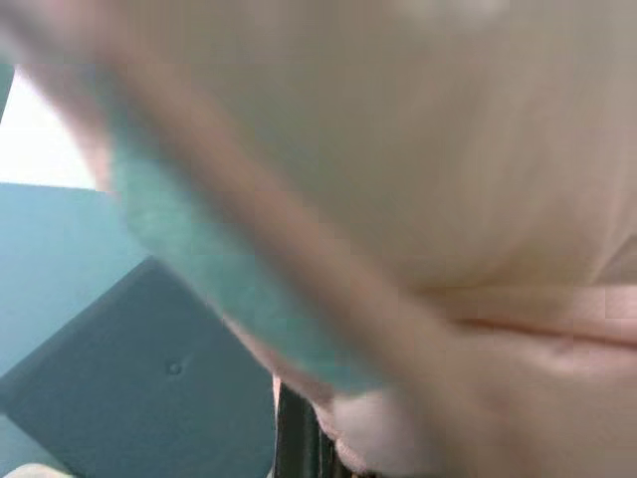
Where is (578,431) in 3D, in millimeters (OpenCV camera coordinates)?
(38, 29, 58)

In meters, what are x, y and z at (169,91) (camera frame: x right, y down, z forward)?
(-0.046, -0.044, 0.124)

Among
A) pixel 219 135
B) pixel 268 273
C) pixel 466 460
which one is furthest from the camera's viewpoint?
pixel 219 135

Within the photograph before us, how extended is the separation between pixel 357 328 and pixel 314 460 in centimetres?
2.2

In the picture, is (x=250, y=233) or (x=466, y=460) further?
(x=250, y=233)

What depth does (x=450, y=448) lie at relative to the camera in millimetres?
57

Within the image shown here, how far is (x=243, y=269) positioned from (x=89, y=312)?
866 mm

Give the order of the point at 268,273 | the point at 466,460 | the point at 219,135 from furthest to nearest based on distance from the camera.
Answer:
the point at 219,135, the point at 268,273, the point at 466,460

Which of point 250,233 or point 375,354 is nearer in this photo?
point 375,354

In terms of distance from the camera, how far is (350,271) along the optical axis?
8.6 cm

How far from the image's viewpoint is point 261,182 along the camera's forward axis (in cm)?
11.5

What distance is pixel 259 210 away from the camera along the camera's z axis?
0.354 feet

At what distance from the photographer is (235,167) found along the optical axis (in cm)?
11.5

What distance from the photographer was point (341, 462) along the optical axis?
6.5cm

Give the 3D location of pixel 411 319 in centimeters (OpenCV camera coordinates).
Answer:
(1.7, 1.5, 7.3)

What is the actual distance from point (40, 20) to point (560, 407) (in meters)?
0.169

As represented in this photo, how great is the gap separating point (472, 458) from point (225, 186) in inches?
3.34

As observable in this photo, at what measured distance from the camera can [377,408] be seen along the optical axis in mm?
61

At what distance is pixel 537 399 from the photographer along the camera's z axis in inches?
2.41

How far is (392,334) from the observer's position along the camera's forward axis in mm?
69

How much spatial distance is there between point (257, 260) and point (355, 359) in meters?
0.036

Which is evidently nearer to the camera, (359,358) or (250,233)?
(359,358)
